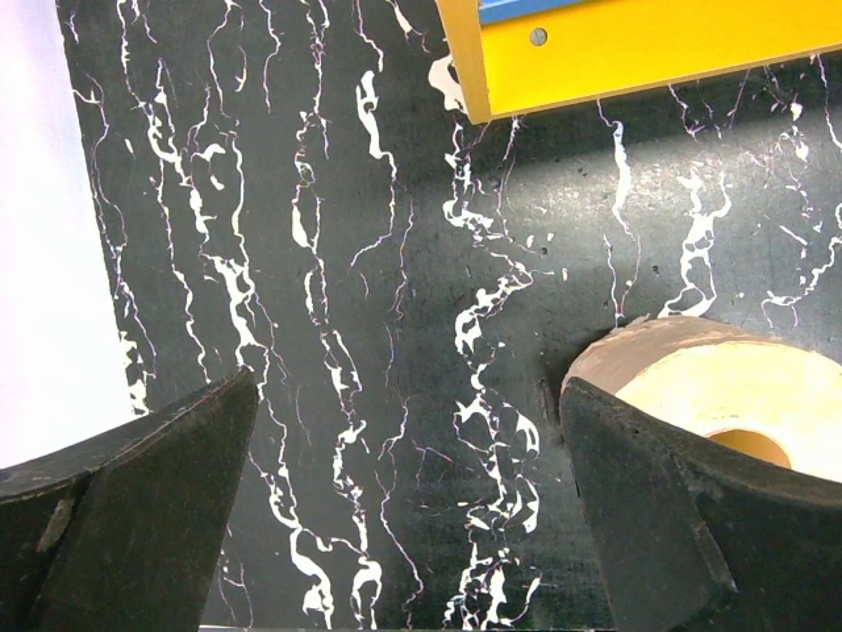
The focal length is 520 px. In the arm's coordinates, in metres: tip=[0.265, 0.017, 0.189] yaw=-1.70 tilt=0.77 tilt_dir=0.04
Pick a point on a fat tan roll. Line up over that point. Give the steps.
Fat tan roll: pixel (755, 394)
Spot straight below the gripper: (455, 317)
Gap right in the image ≈ 0.125 m
Gap up in the image ≈ -0.015 m
Image right, in the arm's axes = (cos(yaw), sin(yaw)) = (cos(-1.70), sin(-1.70)) = (-0.129, -0.992)
Image up, in the arm's axes = (-sin(yaw), cos(yaw)) = (0.992, -0.129)
Move = gap right · image right + gap up · image up = 0.125 · (-0.129, -0.992) + (-0.015) · (0.992, -0.129) = (-0.031, -0.122) m
New position = tip + move = (0.265, 0.017) + (-0.031, -0.122) = (0.234, -0.105) m
Distance to move = √((-0.031)² + (-0.122)²) = 0.126 m
Lined up before moving (within 0.02 m)? 0.126 ≥ 0.02, so no
